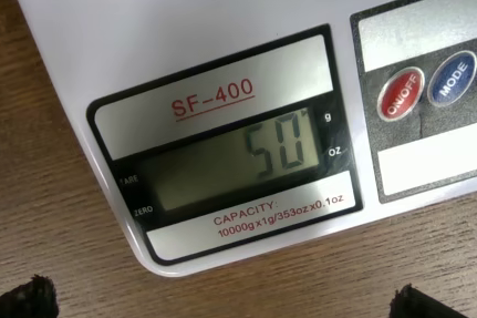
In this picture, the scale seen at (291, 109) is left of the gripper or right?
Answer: For the scale seen at (291, 109), it's right.
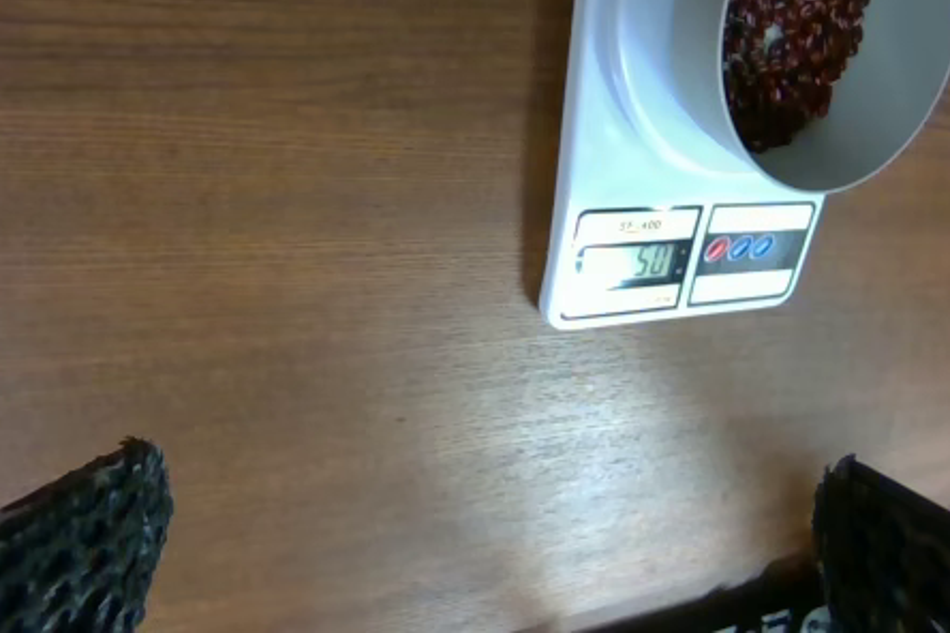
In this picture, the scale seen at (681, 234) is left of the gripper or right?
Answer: For the scale seen at (681, 234), it's right.
